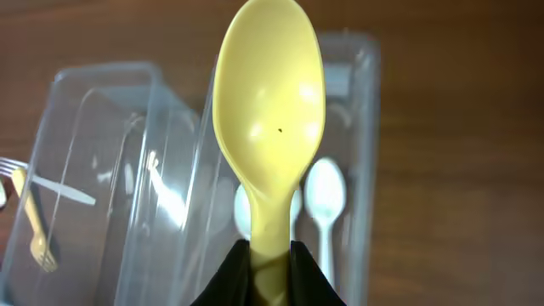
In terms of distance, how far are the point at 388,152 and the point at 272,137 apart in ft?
0.73

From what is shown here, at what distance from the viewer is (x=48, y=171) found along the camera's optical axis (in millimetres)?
381

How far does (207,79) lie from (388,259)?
28.7 centimetres

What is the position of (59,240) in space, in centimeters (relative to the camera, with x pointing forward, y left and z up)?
(35.0, 26.9, -11.3)

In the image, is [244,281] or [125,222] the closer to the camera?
[244,281]

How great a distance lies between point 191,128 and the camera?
0.34 m

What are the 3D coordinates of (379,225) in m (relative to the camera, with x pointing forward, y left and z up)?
(0.265, -0.106, -0.071)

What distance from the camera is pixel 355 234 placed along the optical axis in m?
0.27

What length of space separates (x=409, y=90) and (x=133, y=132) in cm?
33.4

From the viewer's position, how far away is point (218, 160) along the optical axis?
321 mm

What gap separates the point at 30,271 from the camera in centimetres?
35.0

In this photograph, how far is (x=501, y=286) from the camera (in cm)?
23.2

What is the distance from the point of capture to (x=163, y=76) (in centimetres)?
36.9

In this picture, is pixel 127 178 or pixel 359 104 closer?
pixel 359 104

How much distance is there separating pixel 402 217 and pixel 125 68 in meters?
0.40

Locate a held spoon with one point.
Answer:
[268,110]

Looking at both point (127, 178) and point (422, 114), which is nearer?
point (422, 114)

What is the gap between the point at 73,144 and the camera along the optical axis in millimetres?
381
